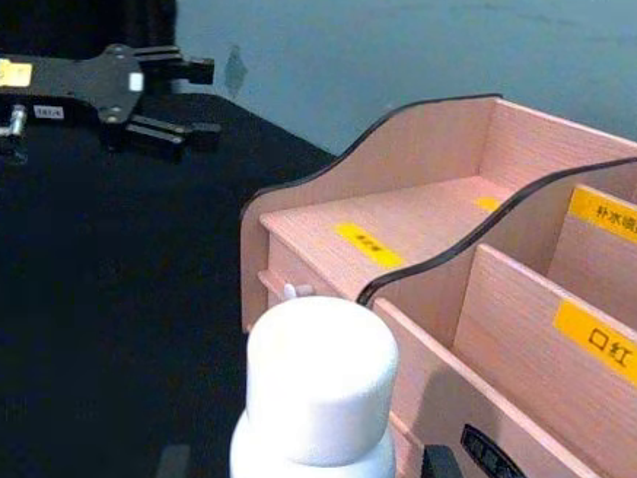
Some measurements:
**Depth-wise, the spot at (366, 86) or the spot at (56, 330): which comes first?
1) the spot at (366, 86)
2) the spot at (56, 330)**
2

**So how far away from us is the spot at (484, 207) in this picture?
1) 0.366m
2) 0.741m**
1

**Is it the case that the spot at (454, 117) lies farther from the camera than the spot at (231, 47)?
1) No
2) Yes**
1

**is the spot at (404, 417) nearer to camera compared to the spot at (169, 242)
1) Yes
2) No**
1

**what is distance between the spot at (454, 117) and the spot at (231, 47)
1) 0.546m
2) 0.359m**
1

